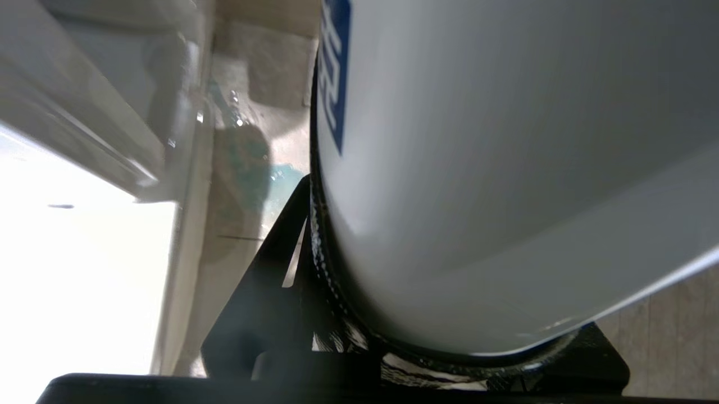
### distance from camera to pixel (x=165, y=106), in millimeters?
192 mm

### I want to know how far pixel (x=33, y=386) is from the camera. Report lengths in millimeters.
196 mm

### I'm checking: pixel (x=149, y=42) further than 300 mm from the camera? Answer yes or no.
no

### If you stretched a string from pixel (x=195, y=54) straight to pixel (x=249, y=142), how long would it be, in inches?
17.6 in

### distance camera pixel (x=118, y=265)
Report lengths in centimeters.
20.2 cm

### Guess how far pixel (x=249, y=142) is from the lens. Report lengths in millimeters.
639 mm

